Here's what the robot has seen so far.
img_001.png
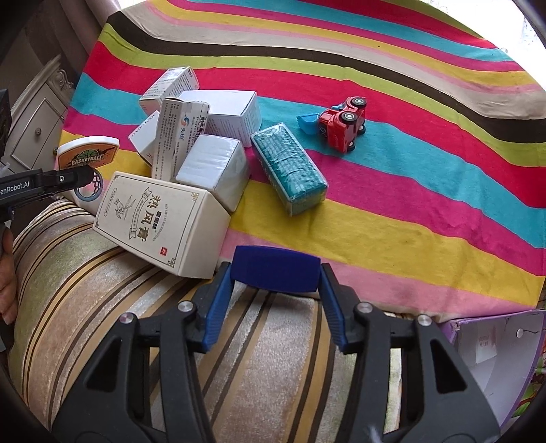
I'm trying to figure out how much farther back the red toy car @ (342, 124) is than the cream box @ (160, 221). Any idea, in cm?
4.0 centimeters
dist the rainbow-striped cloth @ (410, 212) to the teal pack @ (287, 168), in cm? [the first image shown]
10.8 centimeters
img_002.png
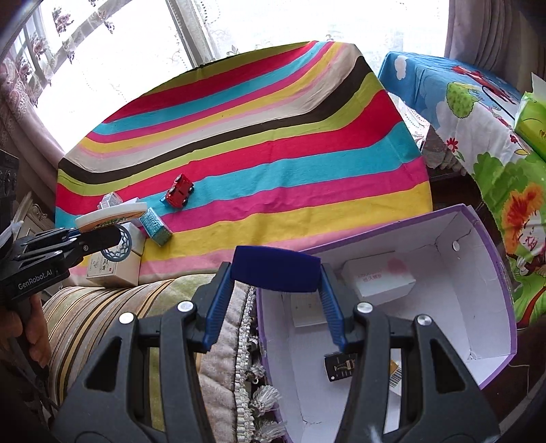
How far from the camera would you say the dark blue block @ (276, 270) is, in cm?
10.6 centimeters
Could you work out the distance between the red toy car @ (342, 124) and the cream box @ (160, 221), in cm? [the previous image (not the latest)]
14.6 centimeters
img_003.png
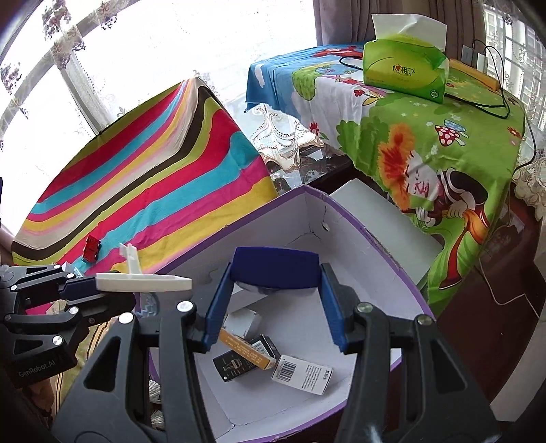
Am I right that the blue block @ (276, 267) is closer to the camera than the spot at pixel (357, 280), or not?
Yes
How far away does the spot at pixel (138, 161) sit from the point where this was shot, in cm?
51.0 centimeters
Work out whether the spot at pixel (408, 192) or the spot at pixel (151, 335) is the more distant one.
The spot at pixel (408, 192)
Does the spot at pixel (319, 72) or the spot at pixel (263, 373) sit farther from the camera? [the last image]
The spot at pixel (319, 72)
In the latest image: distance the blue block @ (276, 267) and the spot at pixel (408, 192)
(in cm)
24.6 centimeters
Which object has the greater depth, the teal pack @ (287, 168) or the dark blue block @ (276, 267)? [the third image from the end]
The teal pack
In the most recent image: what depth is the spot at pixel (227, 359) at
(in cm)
22.2 centimeters
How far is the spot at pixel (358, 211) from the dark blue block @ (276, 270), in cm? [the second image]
18.3 centimeters
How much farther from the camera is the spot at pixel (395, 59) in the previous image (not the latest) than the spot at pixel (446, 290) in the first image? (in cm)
26.7 centimeters
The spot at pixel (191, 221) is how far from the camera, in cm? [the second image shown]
30.5 centimeters
